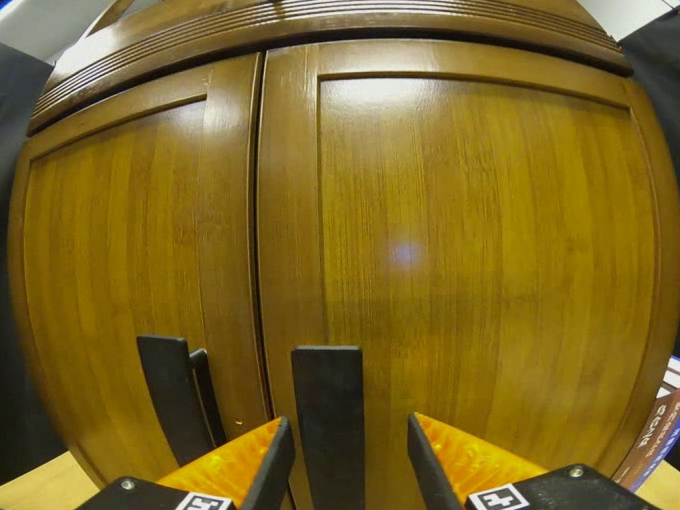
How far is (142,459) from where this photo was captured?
0.198 metres

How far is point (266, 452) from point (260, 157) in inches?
6.49

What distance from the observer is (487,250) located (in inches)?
6.18

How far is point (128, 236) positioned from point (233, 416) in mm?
153

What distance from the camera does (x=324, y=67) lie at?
158mm

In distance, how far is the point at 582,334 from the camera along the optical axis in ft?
0.496

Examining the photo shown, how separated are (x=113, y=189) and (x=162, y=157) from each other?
0.051m

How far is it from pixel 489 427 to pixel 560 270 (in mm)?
121

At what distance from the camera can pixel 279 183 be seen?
6.45 inches

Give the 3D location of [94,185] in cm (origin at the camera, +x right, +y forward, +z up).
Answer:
(-18.8, 18.7, 6.4)

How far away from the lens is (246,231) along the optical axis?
0.545ft

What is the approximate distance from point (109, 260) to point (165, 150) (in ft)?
0.319

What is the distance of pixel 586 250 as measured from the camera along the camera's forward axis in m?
0.149

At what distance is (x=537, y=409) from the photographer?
157 mm

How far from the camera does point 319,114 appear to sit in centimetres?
16.1

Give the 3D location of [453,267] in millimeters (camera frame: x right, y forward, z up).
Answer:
(60, 160, -7)

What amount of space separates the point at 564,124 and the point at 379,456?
0.267m

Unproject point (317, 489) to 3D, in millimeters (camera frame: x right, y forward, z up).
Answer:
(-14, 142, -159)
